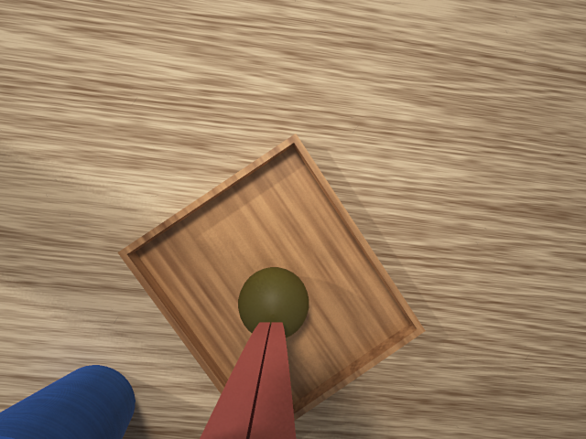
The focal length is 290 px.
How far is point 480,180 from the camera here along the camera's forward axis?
0.22 m

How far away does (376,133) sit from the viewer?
217 mm

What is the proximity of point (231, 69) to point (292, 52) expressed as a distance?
46mm

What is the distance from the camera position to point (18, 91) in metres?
0.20

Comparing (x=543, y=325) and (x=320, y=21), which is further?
(x=543, y=325)

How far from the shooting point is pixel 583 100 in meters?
0.22

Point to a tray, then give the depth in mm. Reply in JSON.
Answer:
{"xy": [287, 237], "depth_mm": 214}

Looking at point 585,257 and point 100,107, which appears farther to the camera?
point 585,257

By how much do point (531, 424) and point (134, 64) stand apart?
413mm

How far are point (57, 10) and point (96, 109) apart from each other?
71mm

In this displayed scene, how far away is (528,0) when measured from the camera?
0.22 meters

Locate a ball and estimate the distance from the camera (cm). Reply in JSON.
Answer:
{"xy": [274, 300], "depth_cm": 17.1}

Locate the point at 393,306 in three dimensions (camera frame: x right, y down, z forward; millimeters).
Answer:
(76, 67, 221)

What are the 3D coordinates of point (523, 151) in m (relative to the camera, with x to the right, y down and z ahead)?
(0.177, -0.053, 0.223)

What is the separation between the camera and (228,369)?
217 millimetres

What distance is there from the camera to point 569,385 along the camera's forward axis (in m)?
0.23

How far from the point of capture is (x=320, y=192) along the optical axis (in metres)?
0.21

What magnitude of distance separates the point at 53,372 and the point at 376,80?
0.32 m

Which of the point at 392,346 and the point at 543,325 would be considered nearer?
the point at 392,346
